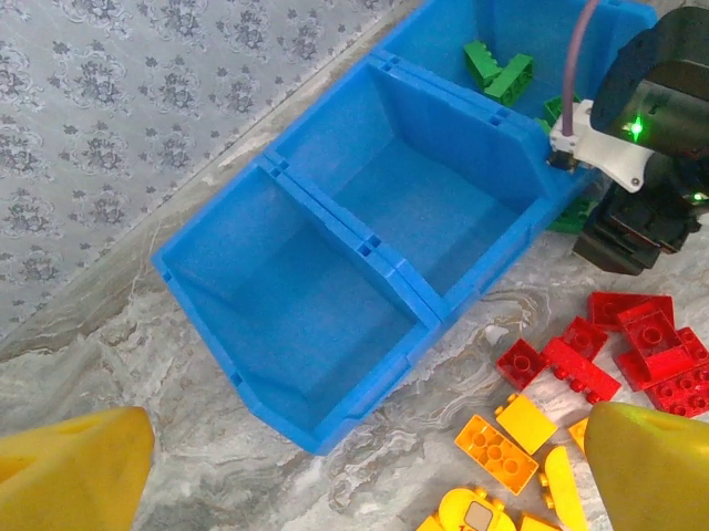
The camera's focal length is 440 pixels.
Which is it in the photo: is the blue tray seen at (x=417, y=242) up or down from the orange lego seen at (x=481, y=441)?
up

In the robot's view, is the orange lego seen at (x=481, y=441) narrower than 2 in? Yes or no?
yes

